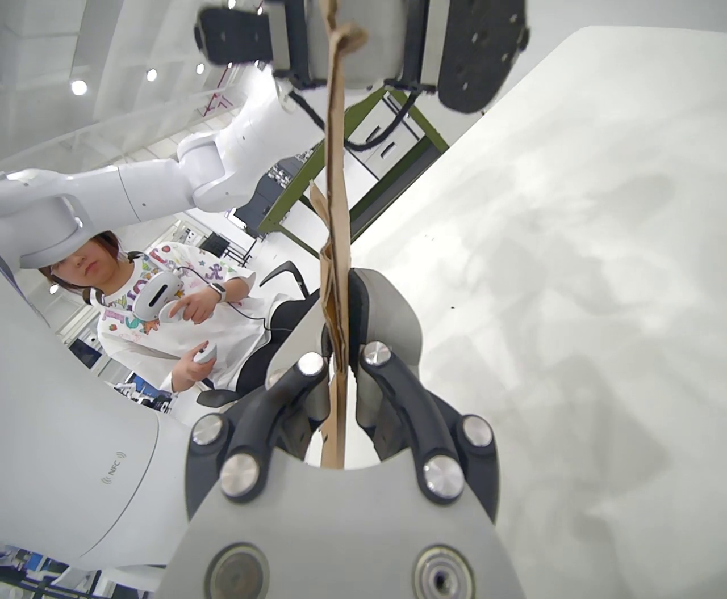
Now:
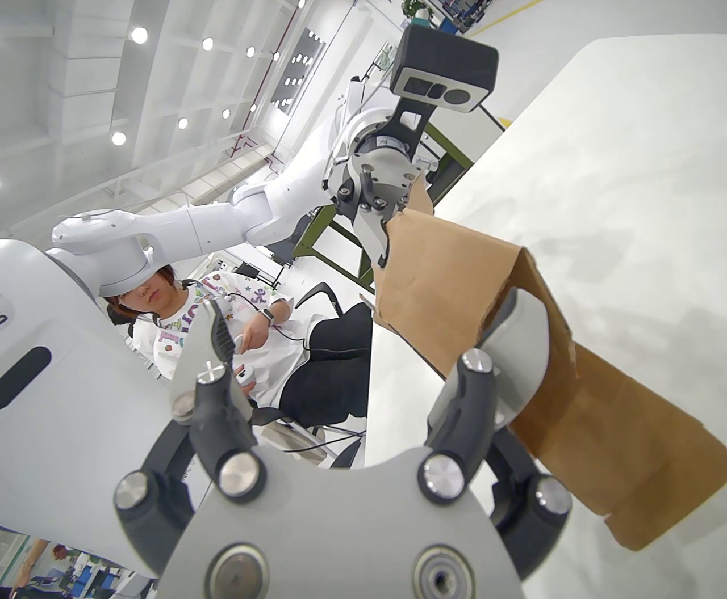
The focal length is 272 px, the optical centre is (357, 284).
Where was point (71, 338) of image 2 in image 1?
out of view
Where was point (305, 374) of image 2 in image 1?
[263, 356]
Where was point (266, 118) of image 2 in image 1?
[244, 78]
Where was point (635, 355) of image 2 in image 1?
[593, 376]
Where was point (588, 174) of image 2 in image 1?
[565, 169]
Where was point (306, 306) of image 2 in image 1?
[271, 284]
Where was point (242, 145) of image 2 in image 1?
[216, 105]
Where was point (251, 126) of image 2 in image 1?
[227, 85]
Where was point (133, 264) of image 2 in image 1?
[57, 231]
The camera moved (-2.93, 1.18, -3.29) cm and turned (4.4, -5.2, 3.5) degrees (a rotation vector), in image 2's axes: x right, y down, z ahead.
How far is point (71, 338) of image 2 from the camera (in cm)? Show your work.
In image 1: out of view, so can't triangulate
Depth by eye ≈ 27.8 cm
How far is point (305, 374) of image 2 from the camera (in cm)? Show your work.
In image 1: (263, 356)
Lens distortion: small
Corrected for the turn = (263, 356) rotated by (-4.4, 5.2, -3.5) degrees = (293, 382)
Parallax in x = 293 - 305 = -12 px
Pixels from centre = 293 - 357 = -64 px
Depth = (focal length × move right - pixels from centre × move ahead) / parallax = (272 × (-2.93) - (-64) × (-3.29)) / (-12) = (-796.96 - 210.56) / (-12) = -1007.52 / (-12) = 84.0 cm
